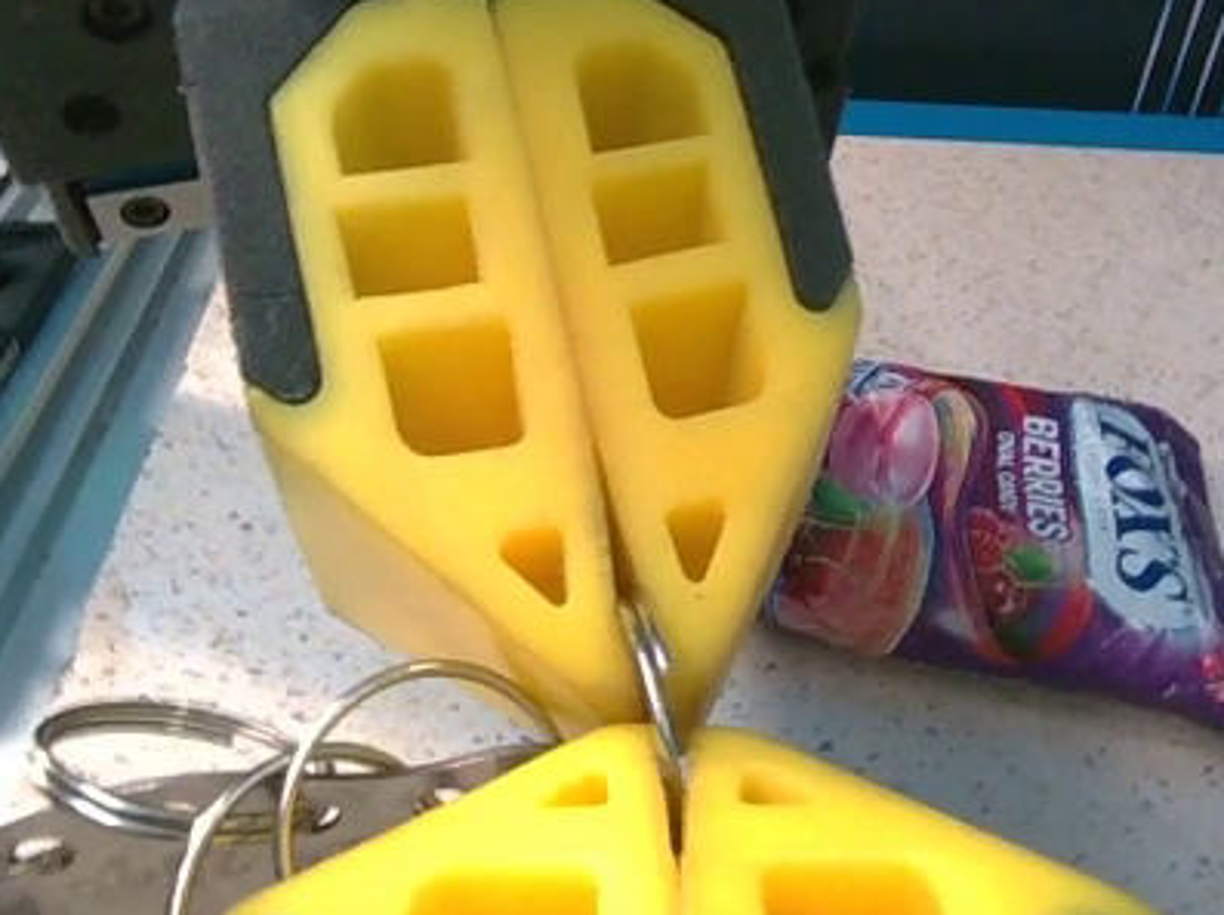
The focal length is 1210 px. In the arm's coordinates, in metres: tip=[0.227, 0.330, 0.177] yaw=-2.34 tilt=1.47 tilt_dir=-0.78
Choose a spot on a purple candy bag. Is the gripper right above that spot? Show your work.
Purple candy bag: at (1003, 531)
Going straight down, the gripper lands at: (679, 793)
Error right in the image ≈ 0.106 m
Error up in the image ≈ 0.193 m
Image right, in the arm's axes = (cos(yaw), sin(yaw)) = (cos(-2.34), sin(-2.34)) = (-0.696, -0.718)
Image up, in the arm's axes = (-sin(yaw), cos(yaw)) = (0.718, -0.696)
Move = error right × image right + error up × image up = 0.106 × (-0.696, -0.718) + 0.193 × (0.718, -0.696) = (0.065, -0.210) m
New position = tip + move = (0.227, 0.330) + (0.065, -0.210) = (0.292, 0.120) m
Length of the move = √(0.065² + (-0.210)²) = 0.220 m
Lined up (within 0.02 m)? 0.220 ≥ 0.02, so no
